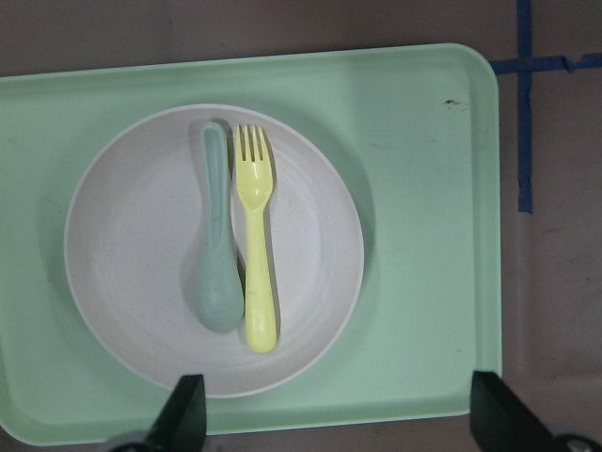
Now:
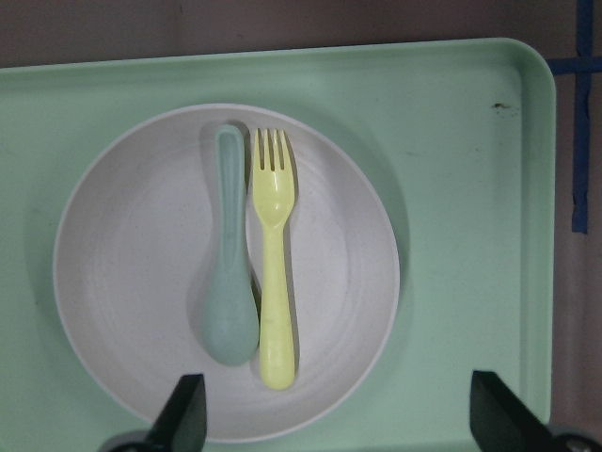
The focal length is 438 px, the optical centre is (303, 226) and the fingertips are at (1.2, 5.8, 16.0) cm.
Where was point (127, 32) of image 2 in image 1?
[123, 43]
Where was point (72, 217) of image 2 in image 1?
[80, 204]
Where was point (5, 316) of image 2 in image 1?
[21, 292]
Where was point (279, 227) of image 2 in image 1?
[260, 210]
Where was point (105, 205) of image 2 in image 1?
[108, 194]
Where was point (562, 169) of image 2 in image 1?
[507, 157]
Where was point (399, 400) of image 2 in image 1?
[369, 362]
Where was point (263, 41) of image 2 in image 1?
[243, 49]
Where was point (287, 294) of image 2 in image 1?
[268, 269]
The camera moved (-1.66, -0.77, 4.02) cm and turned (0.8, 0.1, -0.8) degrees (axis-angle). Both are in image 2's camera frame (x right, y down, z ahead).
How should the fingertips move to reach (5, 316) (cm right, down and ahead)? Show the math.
In image 1: (21, 292)
Lens distortion: small
With the camera's turn undone = (21, 292) rotated by (-0.8, -0.1, 0.8) degrees = (18, 294)
Disparity in y = 294 - 316 = -22 px
Pixels from centre = 294 - 226 = 68 px
Depth = (focal length · move down - pixels from centre · move ahead) / disparity = (438 · (-0.77) - 68 · 4.02) / (-22) = (-337.26 - 273.36) / (-22) = -610.62 / (-22) = 27.8 cm
Right of the camera ≈ -19.1 cm
Down from the camera ≈ 5.8 cm
Offset = (right, down, depth) - fingertips = (-19.1, 5.8, 27.8) - (1.2, 5.8, 16.0) = (-20.3, 0.0, 11.8) cm
Would closing now pinch that exact spot? no
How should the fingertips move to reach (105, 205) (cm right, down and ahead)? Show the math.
In image 1: (108, 194)
Lens distortion: small
With the camera's turn undone = (108, 194) rotated by (-0.8, -0.1, 0.8) degrees = (108, 197)
Disparity in y = 197 - 205 = -8 px, too small to triangulate
Depth ≈ 25.9 cm
Right of the camera = (x - centre x) · depth / focal length = (105 - 303) · 25.9 / 438 = -11.7 cm
Down from the camera = (y - centre y) · depth / focal length = (205 - 226) · 25.9 / 438 = -1.2 cm
Offset = (right, down, depth) - fingertips = (-11.7, -1.2, 25.9) - (1.2, 5.8, 16.0) = (-12.9, -7.0, 9.9) cm
Would closing now pinch that exact spot? no
